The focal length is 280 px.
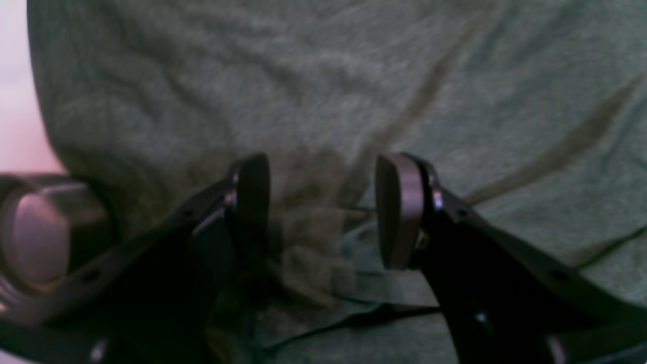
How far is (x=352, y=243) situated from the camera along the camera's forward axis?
13.4 cm

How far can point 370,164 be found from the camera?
0.137 m

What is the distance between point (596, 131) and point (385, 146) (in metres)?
0.110

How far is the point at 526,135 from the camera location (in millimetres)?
139

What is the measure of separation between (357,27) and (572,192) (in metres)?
0.138

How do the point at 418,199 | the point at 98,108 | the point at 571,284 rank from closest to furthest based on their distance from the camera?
the point at 571,284, the point at 418,199, the point at 98,108

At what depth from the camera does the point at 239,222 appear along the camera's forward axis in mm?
85

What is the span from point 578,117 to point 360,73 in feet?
0.378

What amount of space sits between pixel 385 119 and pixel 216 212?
0.093 m

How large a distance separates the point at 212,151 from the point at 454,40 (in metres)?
0.133

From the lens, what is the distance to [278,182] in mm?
138

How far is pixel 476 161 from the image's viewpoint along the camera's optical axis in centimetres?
13.8

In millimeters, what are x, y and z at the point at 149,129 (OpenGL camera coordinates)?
(-88, 27, -134)

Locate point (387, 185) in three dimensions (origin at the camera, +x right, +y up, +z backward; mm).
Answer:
(20, 0, -92)

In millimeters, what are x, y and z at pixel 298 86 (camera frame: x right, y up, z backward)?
(-15, 49, -137)

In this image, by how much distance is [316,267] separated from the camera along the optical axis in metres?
0.132

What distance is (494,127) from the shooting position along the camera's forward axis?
0.139 meters

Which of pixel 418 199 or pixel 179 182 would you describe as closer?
pixel 418 199

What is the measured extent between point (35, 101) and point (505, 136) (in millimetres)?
232

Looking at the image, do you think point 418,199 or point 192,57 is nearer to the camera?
point 418,199

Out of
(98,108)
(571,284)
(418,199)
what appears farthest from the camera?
(98,108)

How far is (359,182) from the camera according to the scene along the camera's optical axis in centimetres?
13.7

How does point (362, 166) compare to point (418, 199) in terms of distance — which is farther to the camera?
point (362, 166)
